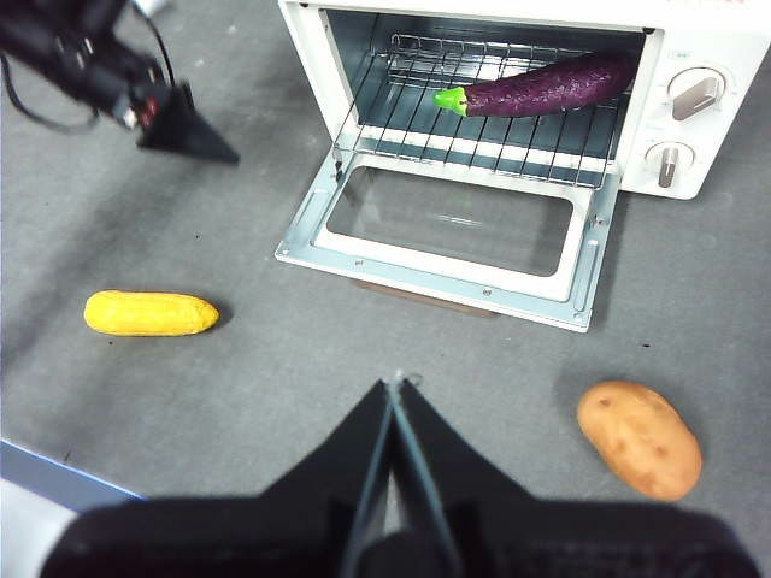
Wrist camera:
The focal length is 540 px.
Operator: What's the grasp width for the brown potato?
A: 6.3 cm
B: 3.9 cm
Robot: A
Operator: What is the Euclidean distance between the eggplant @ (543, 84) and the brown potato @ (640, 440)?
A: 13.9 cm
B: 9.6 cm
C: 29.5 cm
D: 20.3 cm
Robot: C
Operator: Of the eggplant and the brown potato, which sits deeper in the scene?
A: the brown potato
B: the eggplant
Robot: B
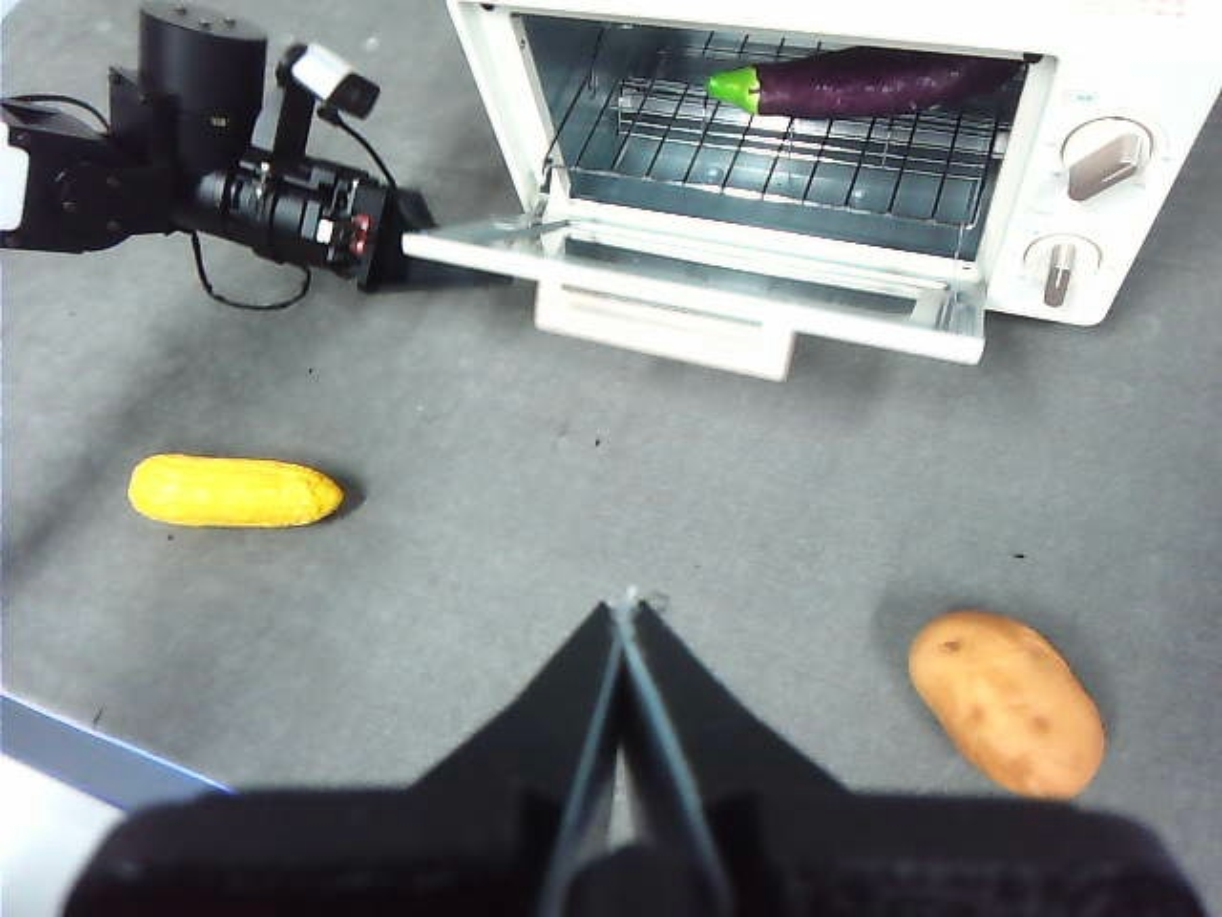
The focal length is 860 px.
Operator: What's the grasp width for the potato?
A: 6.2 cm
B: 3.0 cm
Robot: A
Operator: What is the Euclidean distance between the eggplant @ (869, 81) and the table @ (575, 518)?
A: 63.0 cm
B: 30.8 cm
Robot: B
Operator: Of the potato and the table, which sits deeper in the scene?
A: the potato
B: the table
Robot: B
